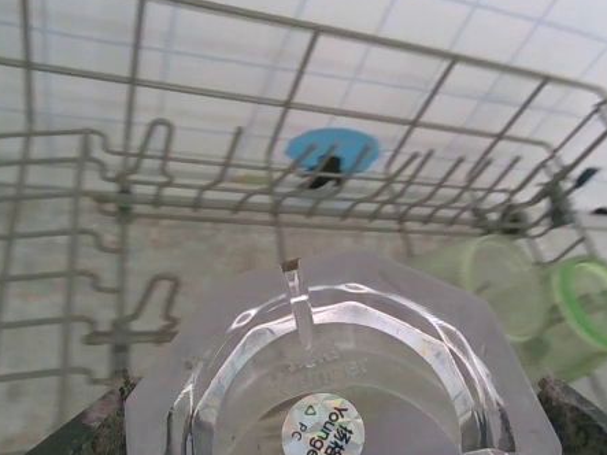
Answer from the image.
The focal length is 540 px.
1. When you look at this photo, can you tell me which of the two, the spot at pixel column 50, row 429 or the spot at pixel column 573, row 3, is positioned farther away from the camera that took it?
spot at pixel column 573, row 3
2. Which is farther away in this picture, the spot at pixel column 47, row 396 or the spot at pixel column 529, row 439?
spot at pixel column 47, row 396
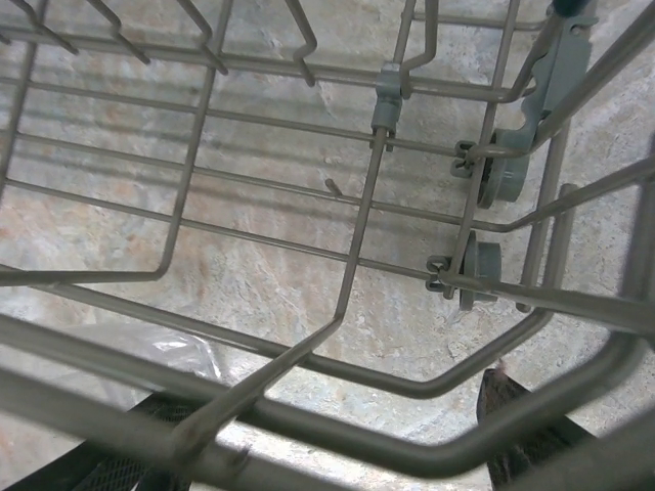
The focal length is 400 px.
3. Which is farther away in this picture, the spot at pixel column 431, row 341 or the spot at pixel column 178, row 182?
spot at pixel column 178, row 182
